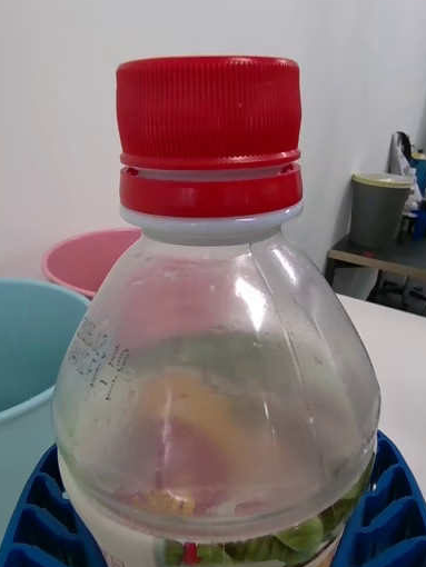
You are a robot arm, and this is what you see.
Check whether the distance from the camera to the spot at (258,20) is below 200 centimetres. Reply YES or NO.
YES

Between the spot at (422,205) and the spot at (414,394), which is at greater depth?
The spot at (422,205)

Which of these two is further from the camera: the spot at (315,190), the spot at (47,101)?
The spot at (315,190)

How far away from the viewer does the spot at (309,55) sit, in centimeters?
91.7 centimetres

